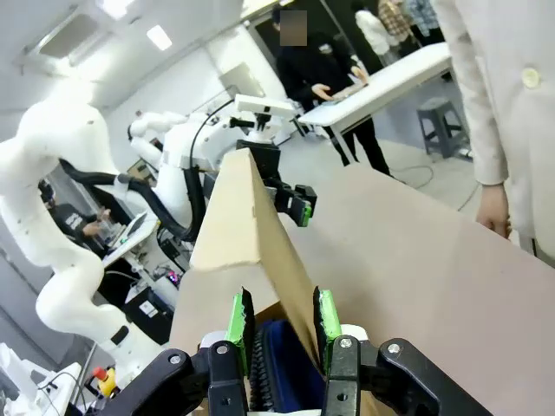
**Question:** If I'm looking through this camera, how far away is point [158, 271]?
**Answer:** Roughly 224.6 centimeters.

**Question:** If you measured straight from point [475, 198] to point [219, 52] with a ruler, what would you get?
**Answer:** roughly 479.7 centimeters

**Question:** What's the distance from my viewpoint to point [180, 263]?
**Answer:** Its depth is about 216.5 centimeters.

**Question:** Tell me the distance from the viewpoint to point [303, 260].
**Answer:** 60.2 centimeters, roughly.

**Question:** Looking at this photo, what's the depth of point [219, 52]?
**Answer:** Close to 494.9 centimeters.

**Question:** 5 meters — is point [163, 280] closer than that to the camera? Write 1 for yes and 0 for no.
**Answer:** 1

